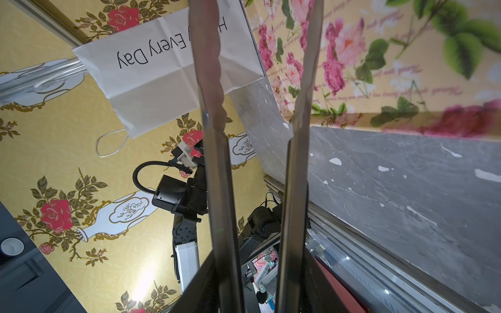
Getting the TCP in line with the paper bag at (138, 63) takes 20 centimetres left and 9 centimetres up.
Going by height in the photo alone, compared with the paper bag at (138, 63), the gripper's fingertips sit lower.
